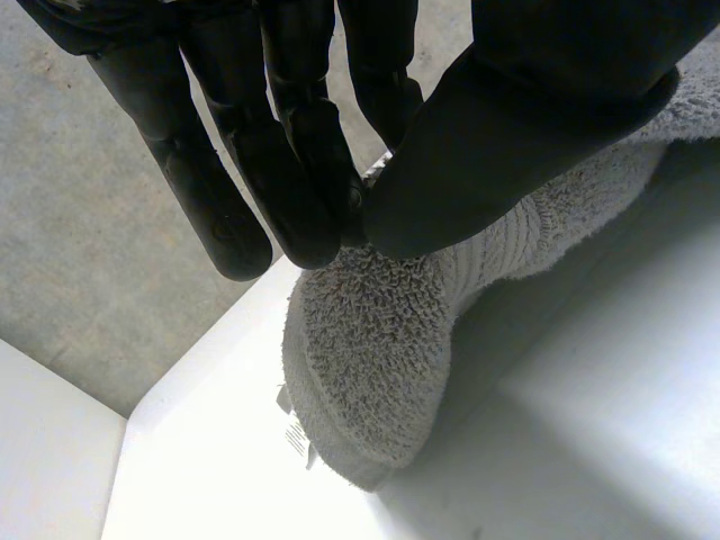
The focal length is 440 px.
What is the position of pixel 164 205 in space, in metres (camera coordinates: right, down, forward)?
(-0.295, -0.103, 0.662)

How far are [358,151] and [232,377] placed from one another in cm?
43.4

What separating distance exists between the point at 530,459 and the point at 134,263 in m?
0.633

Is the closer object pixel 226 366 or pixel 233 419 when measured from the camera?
pixel 233 419

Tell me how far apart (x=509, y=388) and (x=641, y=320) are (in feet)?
0.240

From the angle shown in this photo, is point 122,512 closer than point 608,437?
No

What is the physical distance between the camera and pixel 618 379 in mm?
199

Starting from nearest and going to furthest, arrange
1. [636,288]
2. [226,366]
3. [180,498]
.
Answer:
[636,288] → [180,498] → [226,366]

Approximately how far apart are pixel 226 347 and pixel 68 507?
0.786 feet

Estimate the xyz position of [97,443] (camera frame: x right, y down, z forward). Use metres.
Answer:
(-0.353, 0.228, 0.585)

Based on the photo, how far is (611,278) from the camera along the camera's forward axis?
24.5 centimetres

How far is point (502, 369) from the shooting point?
9.78 inches

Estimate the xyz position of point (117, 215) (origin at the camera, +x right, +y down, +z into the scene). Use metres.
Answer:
(-0.356, -0.085, 0.642)

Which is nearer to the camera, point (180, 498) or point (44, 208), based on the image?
point (180, 498)

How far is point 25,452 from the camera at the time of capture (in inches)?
19.09

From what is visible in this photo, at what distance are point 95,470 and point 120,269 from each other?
0.279 m

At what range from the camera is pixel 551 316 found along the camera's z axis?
252 millimetres

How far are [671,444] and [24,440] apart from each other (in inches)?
24.16

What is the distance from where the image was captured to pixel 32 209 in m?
0.603

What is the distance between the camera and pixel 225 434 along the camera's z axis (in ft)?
1.399

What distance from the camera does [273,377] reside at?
445 millimetres

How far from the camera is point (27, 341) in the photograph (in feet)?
2.078

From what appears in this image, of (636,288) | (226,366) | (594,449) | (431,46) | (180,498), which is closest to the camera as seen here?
(594,449)
